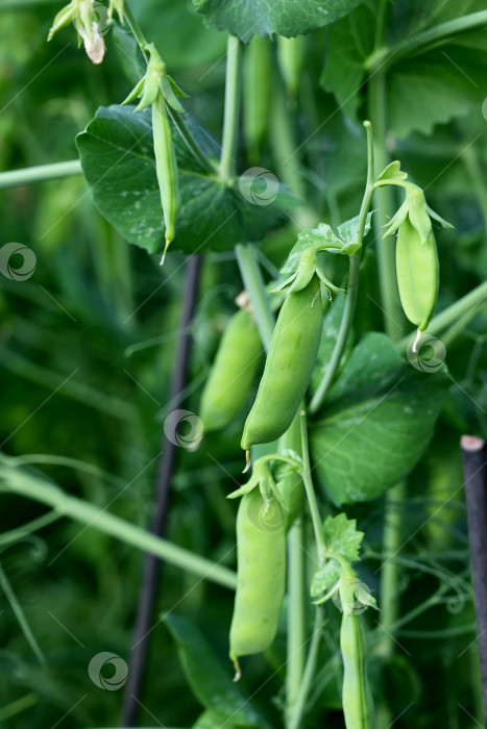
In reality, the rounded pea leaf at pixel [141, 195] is 5.3 cm wide.
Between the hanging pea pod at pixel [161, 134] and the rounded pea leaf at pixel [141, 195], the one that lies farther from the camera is the rounded pea leaf.
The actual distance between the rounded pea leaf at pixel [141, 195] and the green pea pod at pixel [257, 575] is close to 16.4 cm.
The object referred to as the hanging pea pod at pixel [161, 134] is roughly 7.1 cm long.
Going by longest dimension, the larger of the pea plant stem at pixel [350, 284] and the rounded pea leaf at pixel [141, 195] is the pea plant stem.
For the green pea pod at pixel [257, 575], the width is 1.6 cm.
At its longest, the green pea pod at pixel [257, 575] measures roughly 6.6 cm.
